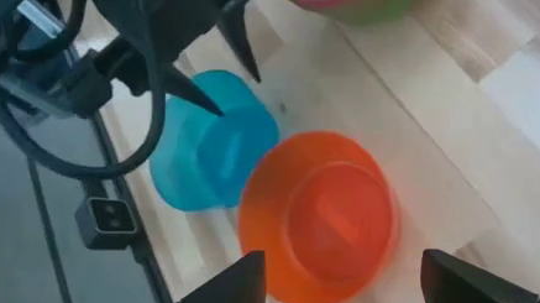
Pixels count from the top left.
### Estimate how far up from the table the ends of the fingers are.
17.1 cm

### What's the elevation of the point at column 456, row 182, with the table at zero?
0.0 cm

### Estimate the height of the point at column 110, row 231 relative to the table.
3.9 cm

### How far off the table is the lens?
27.1 cm

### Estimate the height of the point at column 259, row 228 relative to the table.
3.0 cm

